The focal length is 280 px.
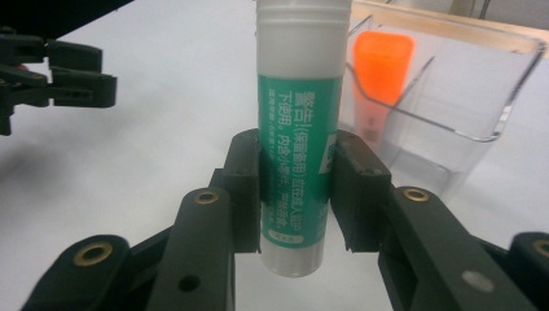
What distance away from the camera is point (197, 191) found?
7.3 cm

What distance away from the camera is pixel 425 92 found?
0.602 ft

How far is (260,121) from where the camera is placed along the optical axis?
0.092 metres

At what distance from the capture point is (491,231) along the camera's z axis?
17.6 cm

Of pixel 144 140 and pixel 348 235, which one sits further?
pixel 144 140

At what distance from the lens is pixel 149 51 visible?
36.6 cm

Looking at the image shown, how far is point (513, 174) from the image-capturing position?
0.200 meters

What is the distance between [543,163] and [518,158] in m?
0.015

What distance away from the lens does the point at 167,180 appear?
0.227 metres

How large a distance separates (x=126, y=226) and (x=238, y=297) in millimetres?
100

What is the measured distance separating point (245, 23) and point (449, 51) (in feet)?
0.974

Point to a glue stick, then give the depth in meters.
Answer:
[299,139], 0.087 meters

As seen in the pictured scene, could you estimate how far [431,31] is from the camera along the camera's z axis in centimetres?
15.5

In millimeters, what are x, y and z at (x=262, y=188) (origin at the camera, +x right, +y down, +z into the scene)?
(-4, 12, 98)

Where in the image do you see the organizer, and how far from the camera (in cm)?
(453, 139), 12.0 cm

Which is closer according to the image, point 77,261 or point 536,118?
point 77,261

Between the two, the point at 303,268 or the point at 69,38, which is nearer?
the point at 303,268

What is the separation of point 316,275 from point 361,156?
0.369 ft

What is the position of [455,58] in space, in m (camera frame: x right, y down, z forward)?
(0.101, -0.054, 0.156)
